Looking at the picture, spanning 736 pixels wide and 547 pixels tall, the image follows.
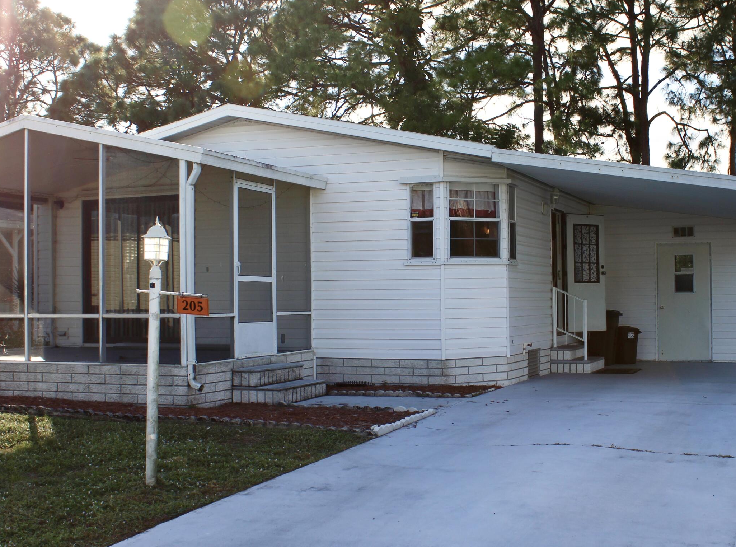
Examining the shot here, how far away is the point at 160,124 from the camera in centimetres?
2482

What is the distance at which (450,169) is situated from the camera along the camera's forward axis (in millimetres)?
11008

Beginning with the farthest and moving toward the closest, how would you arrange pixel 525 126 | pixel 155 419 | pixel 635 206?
pixel 525 126 → pixel 635 206 → pixel 155 419

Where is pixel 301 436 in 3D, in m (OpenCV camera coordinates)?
(-0.60, 1.48, 7.55)

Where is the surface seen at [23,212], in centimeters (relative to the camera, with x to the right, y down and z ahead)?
(-450, -79, 1086)

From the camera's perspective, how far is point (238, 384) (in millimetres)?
9624

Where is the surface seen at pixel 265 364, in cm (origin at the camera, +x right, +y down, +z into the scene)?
(-127, 112, 1032)

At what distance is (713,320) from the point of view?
14151mm

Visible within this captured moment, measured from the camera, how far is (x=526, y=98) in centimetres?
2004

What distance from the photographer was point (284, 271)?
1122 centimetres

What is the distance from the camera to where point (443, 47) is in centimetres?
2074

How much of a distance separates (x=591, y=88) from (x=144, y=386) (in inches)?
568

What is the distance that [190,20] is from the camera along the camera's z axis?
27018 mm

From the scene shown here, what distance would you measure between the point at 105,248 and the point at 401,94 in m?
11.2

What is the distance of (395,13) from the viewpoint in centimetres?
2086

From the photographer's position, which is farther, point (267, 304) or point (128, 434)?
point (267, 304)

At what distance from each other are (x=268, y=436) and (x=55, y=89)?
83.8ft

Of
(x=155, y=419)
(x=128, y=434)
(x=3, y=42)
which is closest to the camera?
(x=155, y=419)

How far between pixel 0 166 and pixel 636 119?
15.7 m

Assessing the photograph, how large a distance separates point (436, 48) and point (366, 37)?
6.16ft

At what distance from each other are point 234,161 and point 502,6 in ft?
41.9

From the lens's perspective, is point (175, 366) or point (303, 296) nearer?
point (175, 366)

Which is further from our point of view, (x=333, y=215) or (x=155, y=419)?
(x=333, y=215)
